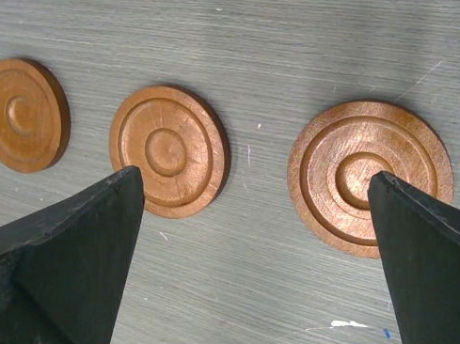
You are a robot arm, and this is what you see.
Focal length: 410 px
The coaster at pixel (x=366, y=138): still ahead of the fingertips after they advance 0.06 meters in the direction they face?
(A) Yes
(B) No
A

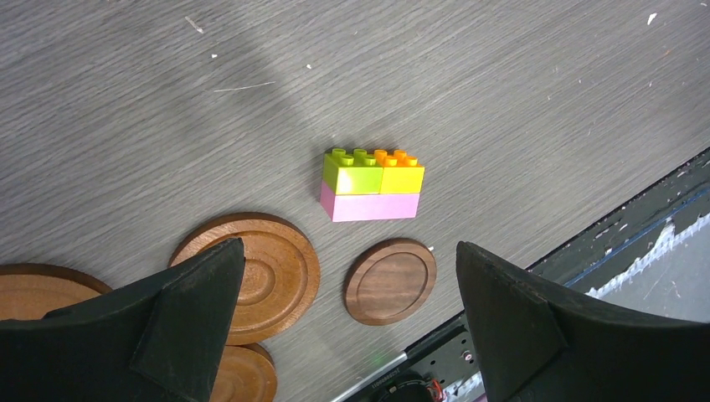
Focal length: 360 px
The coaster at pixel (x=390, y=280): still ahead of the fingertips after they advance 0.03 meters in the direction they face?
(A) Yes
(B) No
A

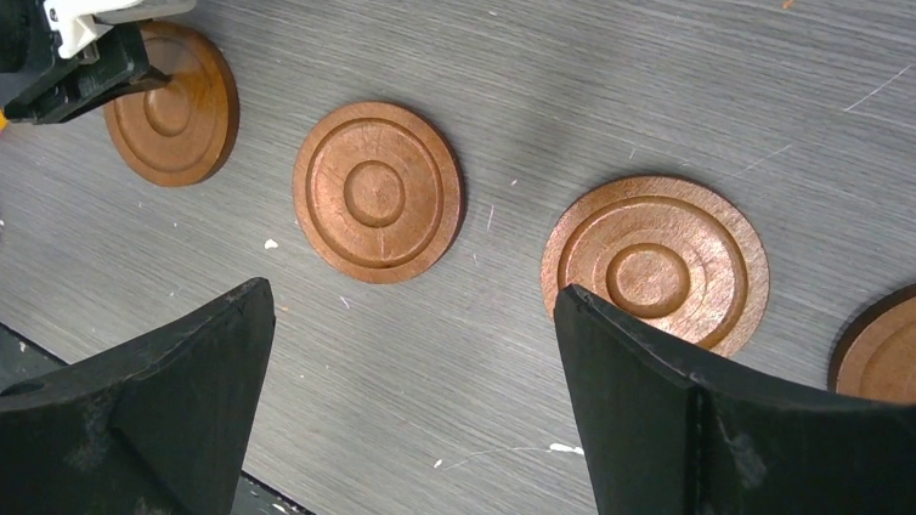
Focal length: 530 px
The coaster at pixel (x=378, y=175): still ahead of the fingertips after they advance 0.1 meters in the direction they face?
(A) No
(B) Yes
B

